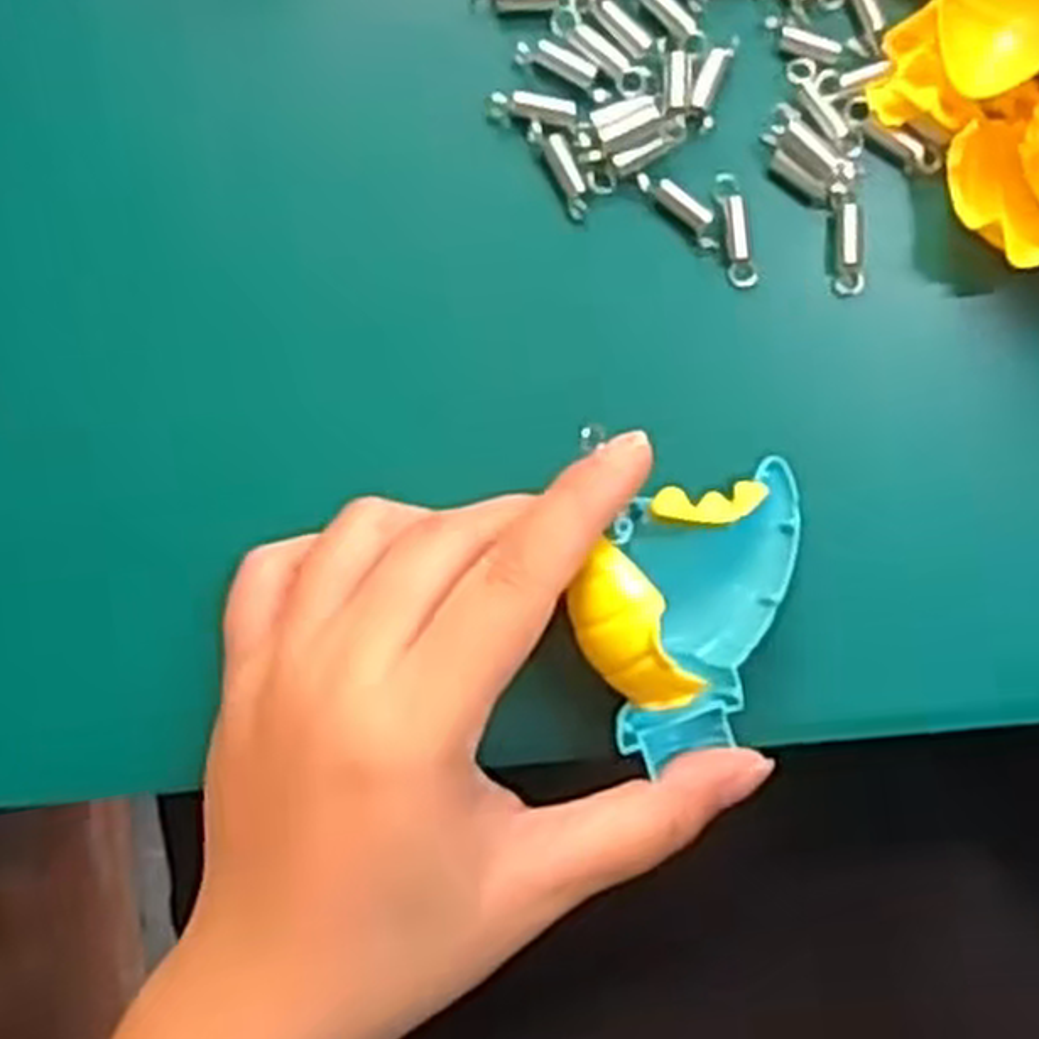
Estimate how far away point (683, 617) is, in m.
0.302
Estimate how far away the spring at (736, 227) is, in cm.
34.3
